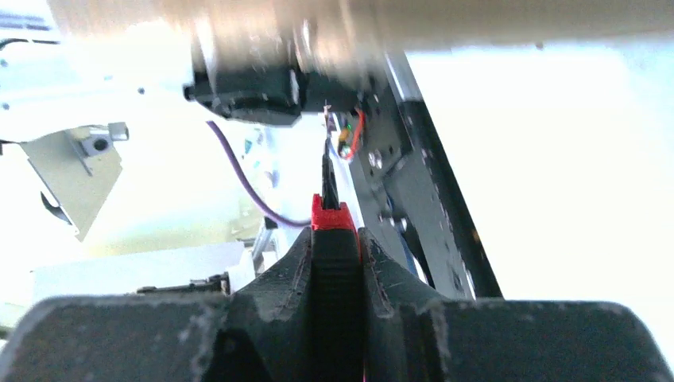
- the spot at pixel [26, 355]-the spot at pixel [587, 227] closer to camera: The spot at pixel [26, 355]
- distance camera to the spot at pixel [336, 293]: 0.101 metres
- camera distance difference the spot at pixel [98, 181] vs the spot at pixel [385, 87]: 0.414 metres
- the spot at pixel [149, 281] depth: 1.797 metres
